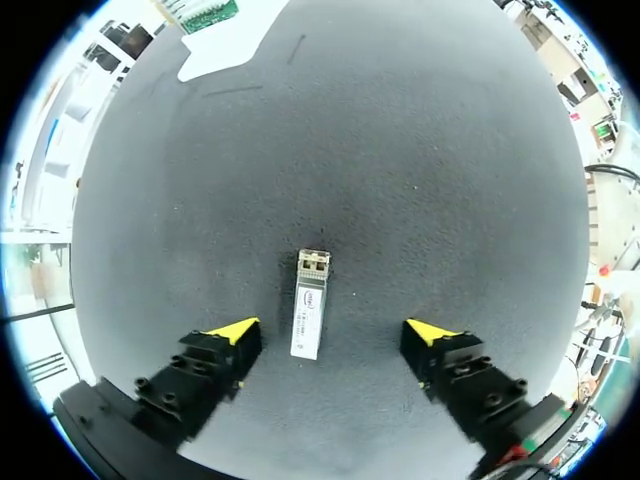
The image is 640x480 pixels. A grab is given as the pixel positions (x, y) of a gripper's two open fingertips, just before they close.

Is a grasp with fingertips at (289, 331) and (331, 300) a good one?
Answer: No

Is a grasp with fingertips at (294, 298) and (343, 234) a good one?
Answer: No

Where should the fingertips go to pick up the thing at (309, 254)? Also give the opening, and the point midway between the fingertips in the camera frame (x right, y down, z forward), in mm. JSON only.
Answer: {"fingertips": [[276, 301], [346, 311]], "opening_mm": 37, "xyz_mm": [-10, 32, 104]}

